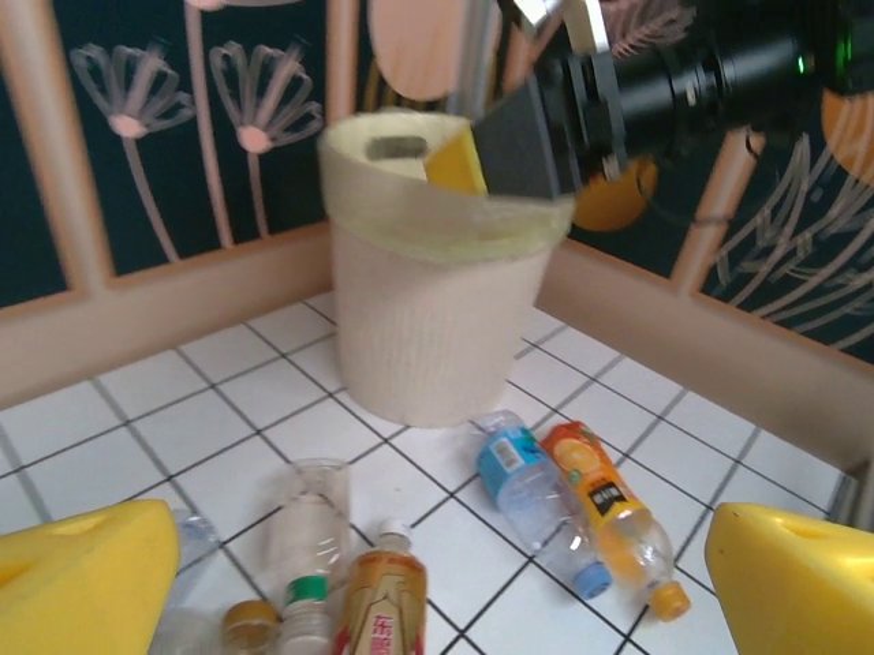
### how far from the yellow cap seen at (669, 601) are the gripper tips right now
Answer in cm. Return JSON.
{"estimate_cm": 44.0}

